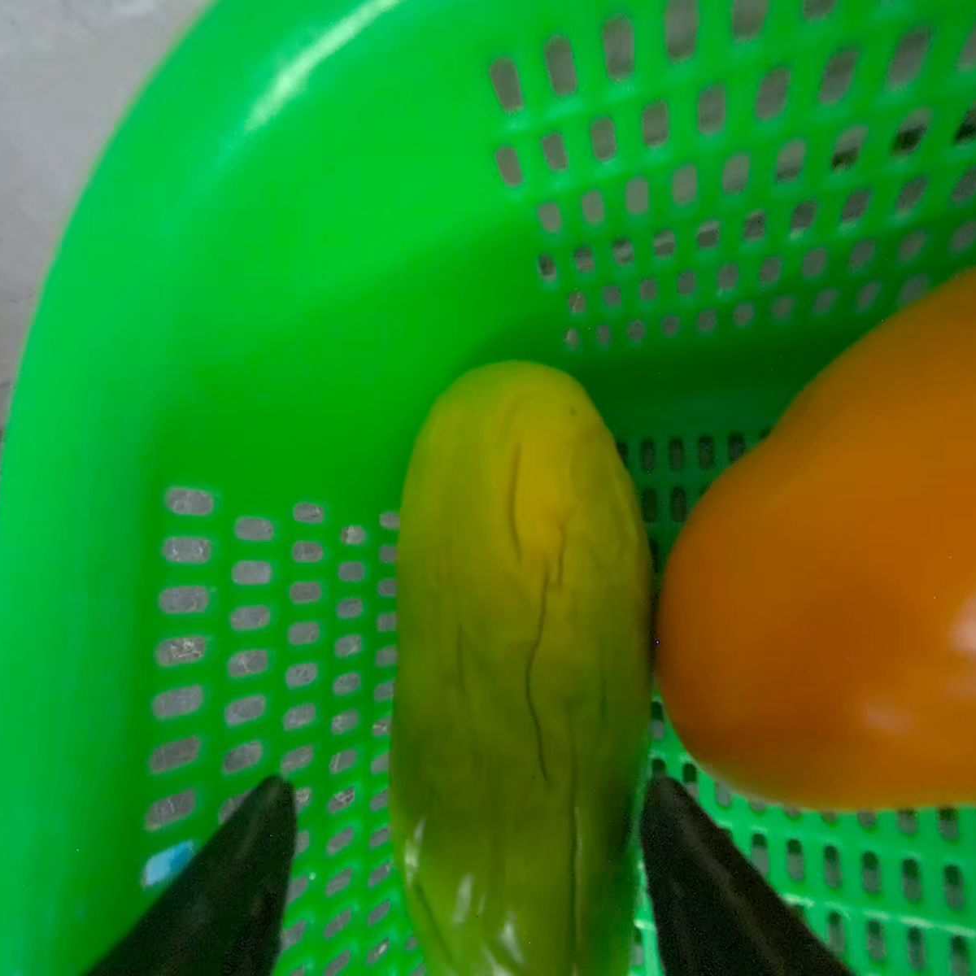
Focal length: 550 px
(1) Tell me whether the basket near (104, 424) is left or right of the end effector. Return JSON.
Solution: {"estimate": "left"}
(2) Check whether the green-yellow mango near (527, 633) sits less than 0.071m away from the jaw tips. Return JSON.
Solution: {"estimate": true}
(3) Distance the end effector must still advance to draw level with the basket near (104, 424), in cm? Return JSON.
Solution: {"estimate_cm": 1.0}
